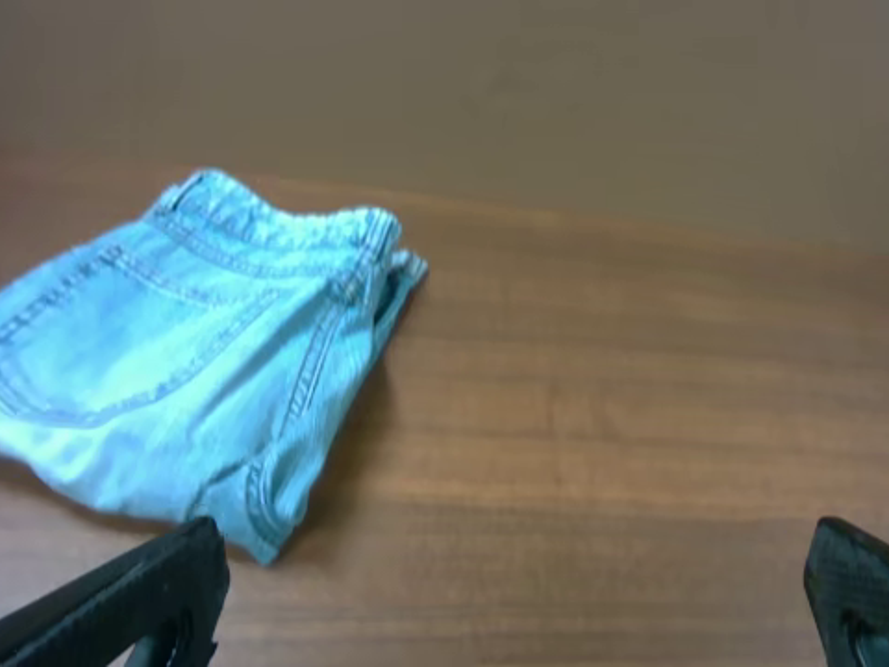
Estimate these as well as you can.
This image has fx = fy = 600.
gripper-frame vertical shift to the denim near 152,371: Down 3 inches
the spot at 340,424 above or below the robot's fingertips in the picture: Above
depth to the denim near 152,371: 12 inches
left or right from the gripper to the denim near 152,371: Left
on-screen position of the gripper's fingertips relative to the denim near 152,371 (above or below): Below
